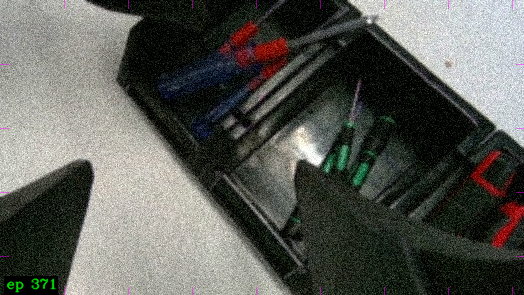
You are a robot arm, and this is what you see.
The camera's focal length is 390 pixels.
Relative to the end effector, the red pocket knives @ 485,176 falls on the right.
